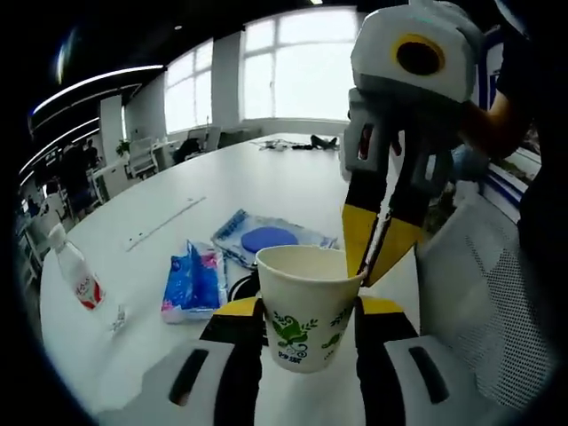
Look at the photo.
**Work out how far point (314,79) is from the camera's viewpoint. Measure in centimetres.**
Roughly 190.8 centimetres from the viewpoint.

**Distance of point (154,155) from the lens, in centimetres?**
The depth is 230.2 centimetres.

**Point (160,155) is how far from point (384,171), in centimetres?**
Looks like 347.1 centimetres.

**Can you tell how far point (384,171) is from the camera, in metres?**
Estimated at 0.103 metres.

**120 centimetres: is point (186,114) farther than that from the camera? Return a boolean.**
true

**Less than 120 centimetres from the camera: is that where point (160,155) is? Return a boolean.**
false

